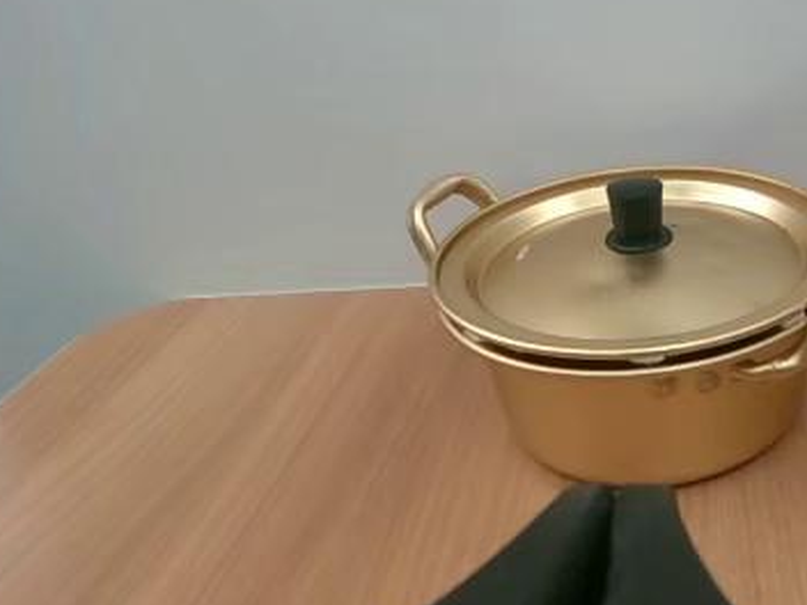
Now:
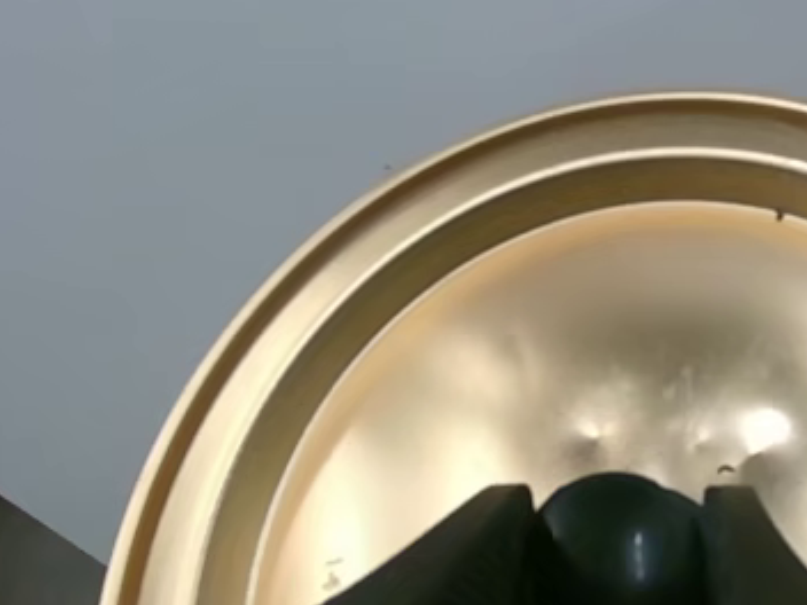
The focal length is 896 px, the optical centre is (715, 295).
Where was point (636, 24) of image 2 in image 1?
out of view
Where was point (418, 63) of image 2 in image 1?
out of view
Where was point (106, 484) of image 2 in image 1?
out of view
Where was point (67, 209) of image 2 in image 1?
out of view
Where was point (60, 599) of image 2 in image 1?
out of view
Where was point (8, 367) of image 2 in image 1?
out of view
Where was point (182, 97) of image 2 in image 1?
out of view
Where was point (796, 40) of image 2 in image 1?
out of view
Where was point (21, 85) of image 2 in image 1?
out of view
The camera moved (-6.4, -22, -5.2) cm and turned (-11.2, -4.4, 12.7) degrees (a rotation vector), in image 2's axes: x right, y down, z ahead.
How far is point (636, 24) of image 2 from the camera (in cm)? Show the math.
In image 1: out of view, so can't triangulate
Estimated depth ≈ 34.6 cm
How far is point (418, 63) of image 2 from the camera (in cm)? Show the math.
In image 1: out of view, so can't triangulate
Estimated depth ≈ 34.8 cm
